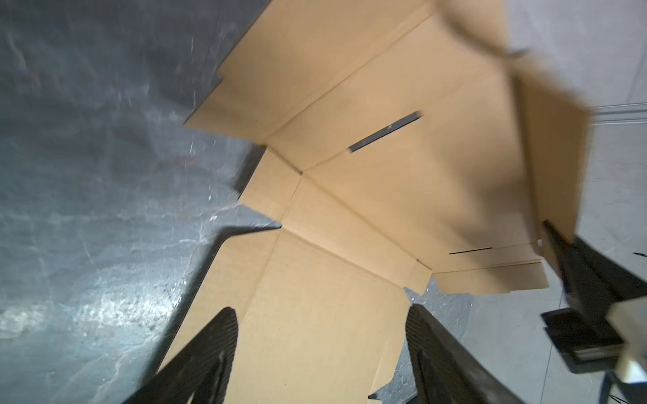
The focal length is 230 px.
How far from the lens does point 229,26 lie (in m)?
0.16

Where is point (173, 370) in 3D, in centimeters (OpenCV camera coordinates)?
(-4.3, 4.7, 6.4)

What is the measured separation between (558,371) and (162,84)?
0.95 meters

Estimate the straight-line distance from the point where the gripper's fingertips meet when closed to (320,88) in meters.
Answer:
0.12

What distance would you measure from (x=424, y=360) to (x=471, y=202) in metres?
0.19

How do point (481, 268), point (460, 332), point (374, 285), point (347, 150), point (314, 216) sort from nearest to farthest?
point (347, 150), point (314, 216), point (374, 285), point (481, 268), point (460, 332)

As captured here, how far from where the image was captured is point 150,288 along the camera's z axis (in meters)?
0.15

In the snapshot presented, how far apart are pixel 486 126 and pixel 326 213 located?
0.492 ft

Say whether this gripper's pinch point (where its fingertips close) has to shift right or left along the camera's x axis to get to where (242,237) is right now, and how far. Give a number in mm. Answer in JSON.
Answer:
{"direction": "left", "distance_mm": 66}

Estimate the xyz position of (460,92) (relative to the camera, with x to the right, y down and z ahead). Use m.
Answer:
(0.080, -0.055, 0.132)

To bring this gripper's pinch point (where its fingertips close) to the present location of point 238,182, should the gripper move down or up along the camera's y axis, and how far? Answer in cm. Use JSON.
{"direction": "up", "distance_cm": 5.8}

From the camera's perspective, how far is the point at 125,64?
12.7 cm

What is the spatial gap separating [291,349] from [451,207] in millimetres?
217

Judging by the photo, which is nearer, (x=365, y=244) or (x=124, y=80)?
(x=124, y=80)

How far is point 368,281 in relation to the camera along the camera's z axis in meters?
0.30

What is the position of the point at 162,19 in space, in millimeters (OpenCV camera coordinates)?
(-95, -97, 134)

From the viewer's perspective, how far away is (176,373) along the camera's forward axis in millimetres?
64

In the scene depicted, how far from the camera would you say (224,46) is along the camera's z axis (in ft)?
0.52

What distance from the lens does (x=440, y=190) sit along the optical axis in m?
0.22

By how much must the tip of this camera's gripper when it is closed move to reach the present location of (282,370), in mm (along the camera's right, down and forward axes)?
(-41, 118, 133)

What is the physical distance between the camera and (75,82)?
0.12 meters

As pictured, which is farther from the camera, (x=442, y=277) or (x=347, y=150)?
(x=442, y=277)

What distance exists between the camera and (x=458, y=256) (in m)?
0.35

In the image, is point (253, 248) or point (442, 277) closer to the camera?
point (253, 248)

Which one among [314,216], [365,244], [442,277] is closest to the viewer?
[314,216]

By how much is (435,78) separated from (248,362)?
0.25 m
